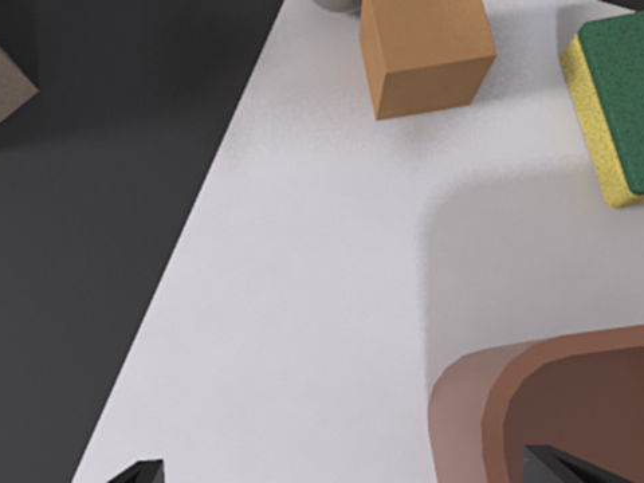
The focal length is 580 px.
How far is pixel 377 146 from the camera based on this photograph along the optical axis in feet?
0.81

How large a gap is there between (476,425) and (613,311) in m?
0.11

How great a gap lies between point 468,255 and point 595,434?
7.9 cm

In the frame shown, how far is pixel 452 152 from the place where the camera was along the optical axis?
0.810 feet

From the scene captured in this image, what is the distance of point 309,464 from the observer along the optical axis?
21.9cm

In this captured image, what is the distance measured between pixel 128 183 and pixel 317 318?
3.92 inches

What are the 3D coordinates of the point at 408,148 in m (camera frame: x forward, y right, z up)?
(0.247, 0.036, 0.039)

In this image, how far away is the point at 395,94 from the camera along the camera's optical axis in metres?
0.23

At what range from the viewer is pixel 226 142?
24.8cm

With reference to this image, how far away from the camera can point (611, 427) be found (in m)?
0.22

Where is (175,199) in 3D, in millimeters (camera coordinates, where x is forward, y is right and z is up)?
(243, -62, 18)

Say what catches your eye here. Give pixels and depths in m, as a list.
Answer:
- cube (424,54): 0.212 m

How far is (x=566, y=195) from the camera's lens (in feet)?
0.80

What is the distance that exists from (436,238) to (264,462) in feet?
0.36

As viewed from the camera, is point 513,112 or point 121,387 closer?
point 121,387

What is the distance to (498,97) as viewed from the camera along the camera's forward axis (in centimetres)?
25.2
